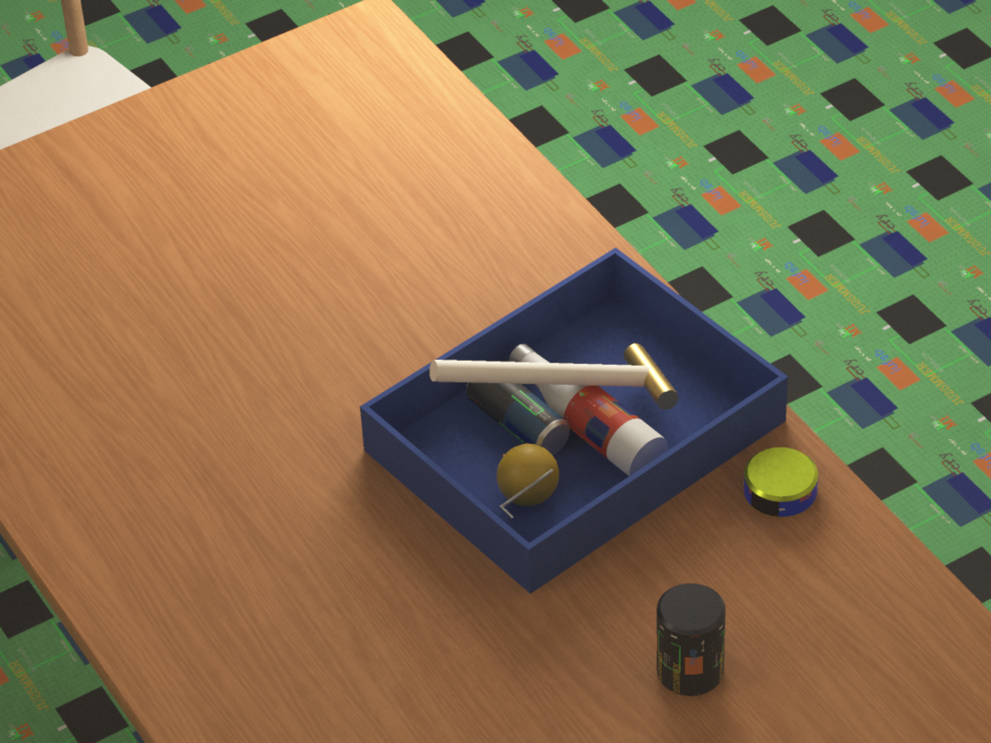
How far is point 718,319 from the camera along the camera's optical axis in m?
4.822

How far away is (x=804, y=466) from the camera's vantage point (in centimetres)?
358.2

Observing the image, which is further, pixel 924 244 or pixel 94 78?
pixel 924 244

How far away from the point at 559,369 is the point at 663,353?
0.200 meters

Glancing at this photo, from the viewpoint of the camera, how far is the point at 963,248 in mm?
4916

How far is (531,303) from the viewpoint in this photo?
3.731 meters

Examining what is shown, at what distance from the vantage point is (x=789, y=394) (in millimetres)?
4704

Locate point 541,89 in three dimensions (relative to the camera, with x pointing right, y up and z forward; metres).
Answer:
(0.077, 0.473, 5.225)

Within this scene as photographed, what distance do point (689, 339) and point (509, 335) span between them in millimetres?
219

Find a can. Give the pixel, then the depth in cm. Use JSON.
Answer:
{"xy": [780, 482], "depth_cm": 356.7}

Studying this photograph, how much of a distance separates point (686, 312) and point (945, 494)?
96.3cm

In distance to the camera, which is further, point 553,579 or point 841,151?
point 841,151

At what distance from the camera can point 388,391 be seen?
11.927ft

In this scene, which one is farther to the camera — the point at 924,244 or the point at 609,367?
the point at 924,244

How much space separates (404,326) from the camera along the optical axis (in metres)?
3.818

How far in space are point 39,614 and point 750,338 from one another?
3.834 ft

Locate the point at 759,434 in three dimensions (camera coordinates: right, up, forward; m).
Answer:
(0.310, -0.074, 3.658)

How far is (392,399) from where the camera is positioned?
364.4 cm
